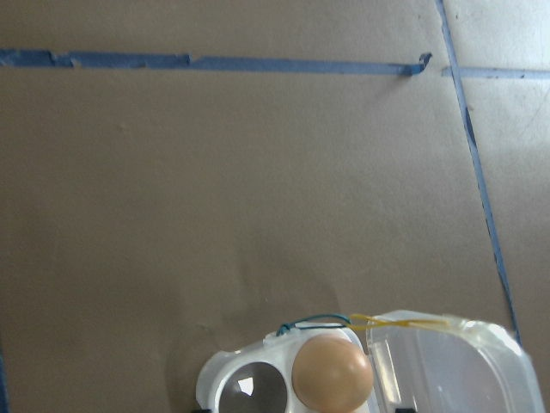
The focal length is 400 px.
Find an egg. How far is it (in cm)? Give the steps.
Location: (333, 378)
Edges: (292, 373), (372, 373)
Size in the image = 372 - 292 = 80 px
True size ≈ 4.6 cm
Distance = focal length · true size / size in the image = 400 · 4.6 / 80 = 23.0 cm
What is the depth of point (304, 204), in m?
0.291
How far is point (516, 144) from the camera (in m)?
0.422
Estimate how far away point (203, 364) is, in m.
0.241
